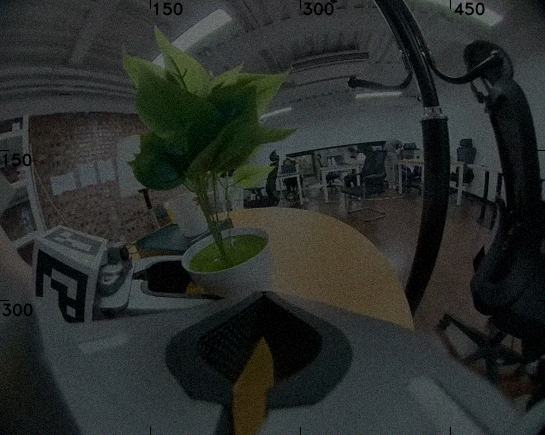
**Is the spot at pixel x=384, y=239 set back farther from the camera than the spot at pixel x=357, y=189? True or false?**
false

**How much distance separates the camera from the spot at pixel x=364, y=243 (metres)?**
0.31

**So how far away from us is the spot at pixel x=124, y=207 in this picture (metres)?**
1.61

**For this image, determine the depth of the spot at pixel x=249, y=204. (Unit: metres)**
2.28

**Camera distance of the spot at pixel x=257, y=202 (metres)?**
2.25

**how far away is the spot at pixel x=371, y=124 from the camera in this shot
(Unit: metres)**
3.82

